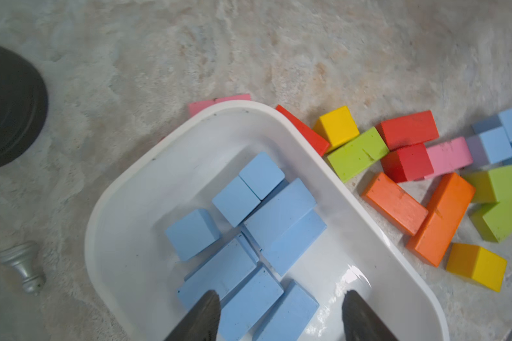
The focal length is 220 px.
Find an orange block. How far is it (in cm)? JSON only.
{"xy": [454, 194], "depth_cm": 21.5}
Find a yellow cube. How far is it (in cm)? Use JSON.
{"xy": [473, 263], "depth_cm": 19.7}
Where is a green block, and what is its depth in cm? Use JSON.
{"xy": [365, 149], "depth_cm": 21.3}
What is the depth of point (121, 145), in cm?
20.5
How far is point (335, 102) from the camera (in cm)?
23.2
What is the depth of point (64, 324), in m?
0.18
